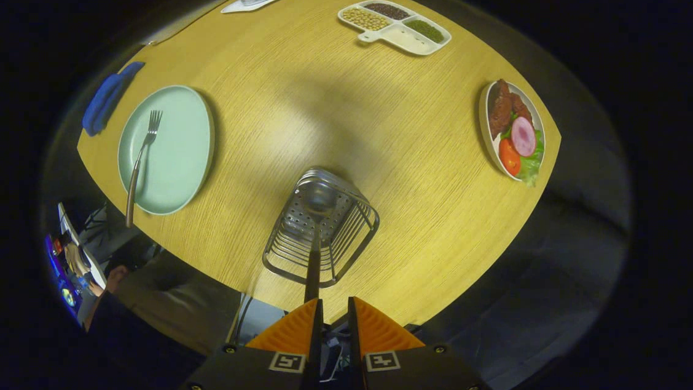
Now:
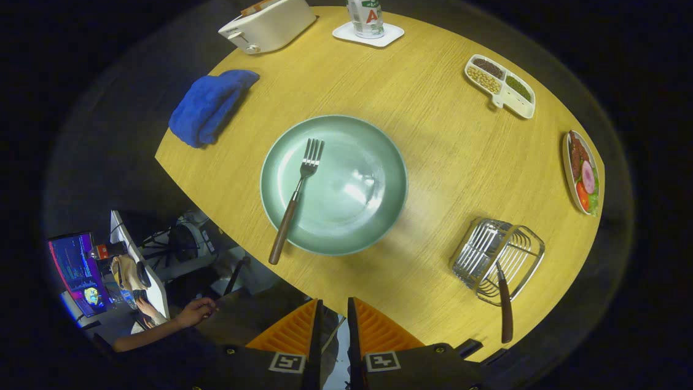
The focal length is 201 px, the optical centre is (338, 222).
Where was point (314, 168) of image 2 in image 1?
[153, 137]
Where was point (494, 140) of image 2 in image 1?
[350, 75]
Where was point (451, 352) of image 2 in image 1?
on the gripper
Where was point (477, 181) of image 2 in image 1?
[310, 125]
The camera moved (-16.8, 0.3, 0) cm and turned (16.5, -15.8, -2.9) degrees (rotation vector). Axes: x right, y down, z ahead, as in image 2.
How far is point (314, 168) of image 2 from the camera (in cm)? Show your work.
Match in image 1: (153, 137)
Lens distortion: too large to triangulate
Depth by eye: about 26.9 cm
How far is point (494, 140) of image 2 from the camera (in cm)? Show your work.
Match in image 1: (350, 75)
Lens distortion: too large to triangulate
Depth by eye: about 22.1 cm
